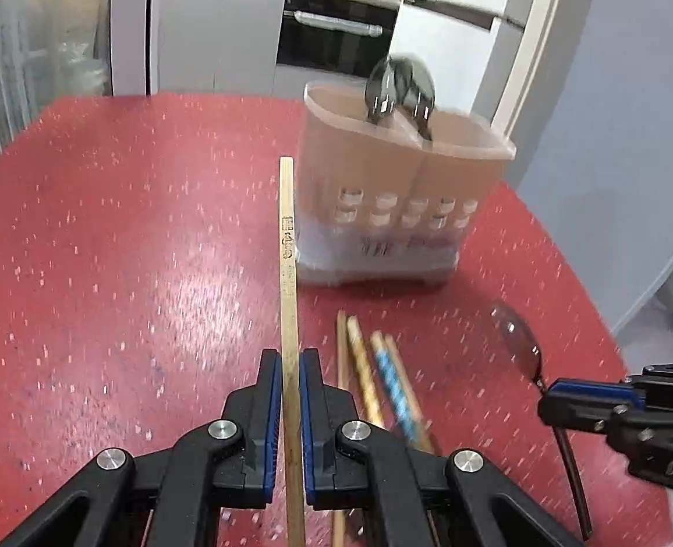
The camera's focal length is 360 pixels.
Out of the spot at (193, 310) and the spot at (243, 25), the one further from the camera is the spot at (243, 25).
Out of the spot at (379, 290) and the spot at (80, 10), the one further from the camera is the spot at (80, 10).
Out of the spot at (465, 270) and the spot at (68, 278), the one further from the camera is the spot at (465, 270).
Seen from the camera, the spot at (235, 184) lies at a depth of 35.4cm.
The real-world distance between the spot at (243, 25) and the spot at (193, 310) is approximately 189.2cm.
